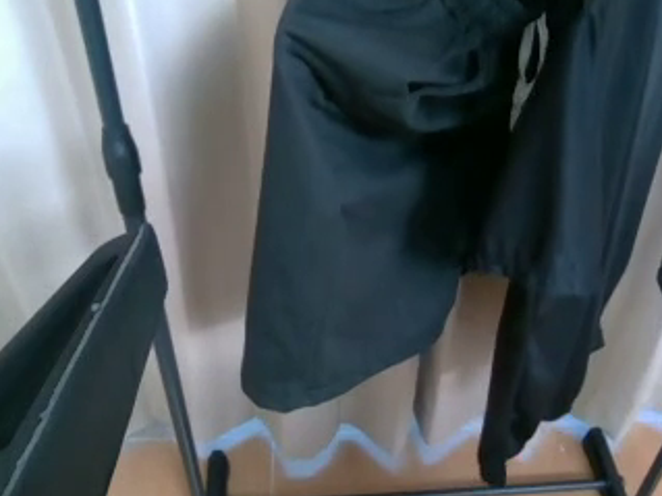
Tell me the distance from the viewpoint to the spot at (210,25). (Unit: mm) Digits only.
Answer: 813
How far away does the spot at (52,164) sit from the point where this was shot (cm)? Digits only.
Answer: 97.1
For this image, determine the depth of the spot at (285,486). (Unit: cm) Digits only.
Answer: 133.7
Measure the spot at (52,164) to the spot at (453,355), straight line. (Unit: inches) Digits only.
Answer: 28.4
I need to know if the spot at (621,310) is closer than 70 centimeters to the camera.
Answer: no
